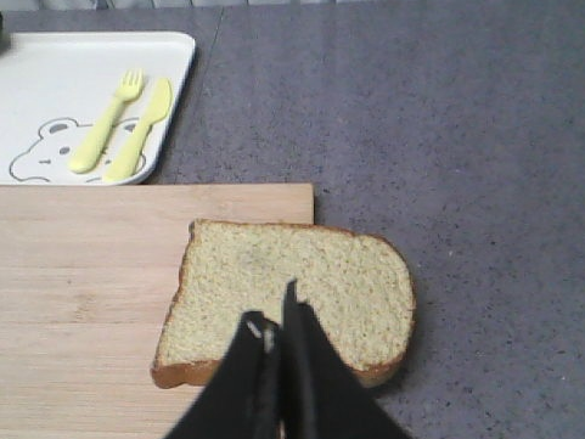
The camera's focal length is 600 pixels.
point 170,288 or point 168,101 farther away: Point 168,101
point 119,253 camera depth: 406 mm
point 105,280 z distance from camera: 390 mm
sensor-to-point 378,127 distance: 529 mm
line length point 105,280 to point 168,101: 226 mm
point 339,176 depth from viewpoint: 480 mm
